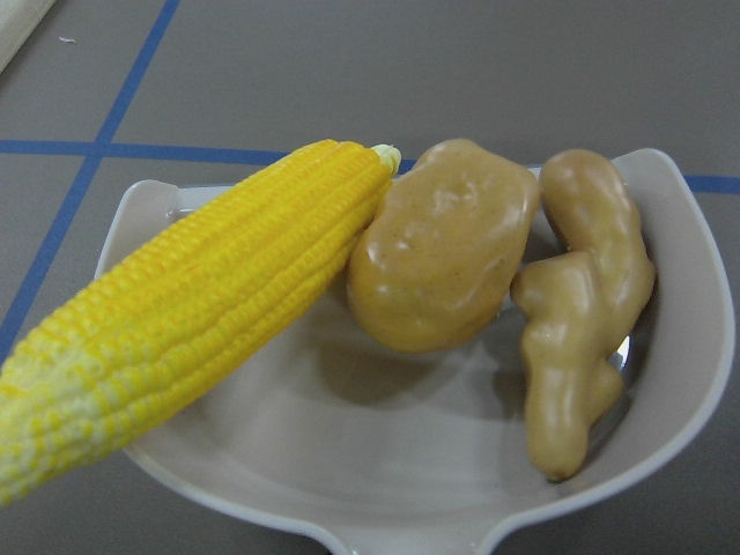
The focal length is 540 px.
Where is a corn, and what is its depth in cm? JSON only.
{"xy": [157, 330], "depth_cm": 15.0}
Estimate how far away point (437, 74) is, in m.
0.308
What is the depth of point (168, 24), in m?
0.356
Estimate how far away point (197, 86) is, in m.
0.323
